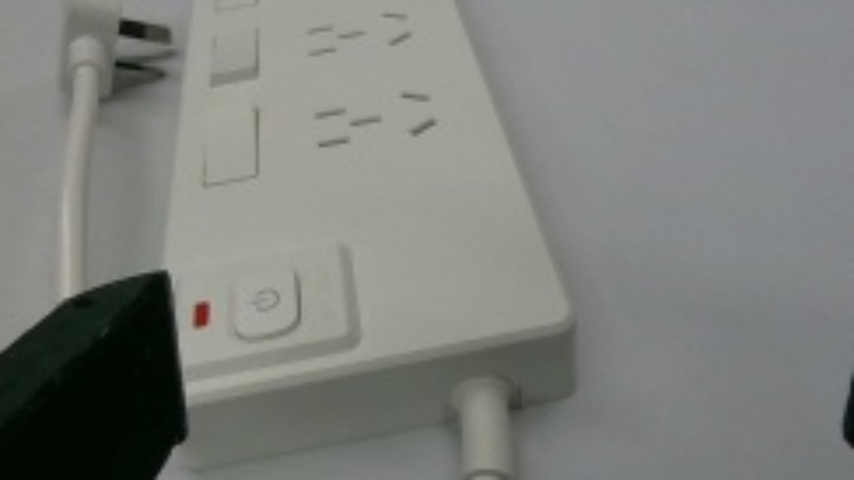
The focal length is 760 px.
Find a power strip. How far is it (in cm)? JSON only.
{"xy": [358, 261], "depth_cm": 16.6}
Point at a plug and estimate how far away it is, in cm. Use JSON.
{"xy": [96, 26], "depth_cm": 24.0}
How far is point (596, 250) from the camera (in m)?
0.196
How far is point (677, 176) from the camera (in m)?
0.212
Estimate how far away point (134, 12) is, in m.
0.304
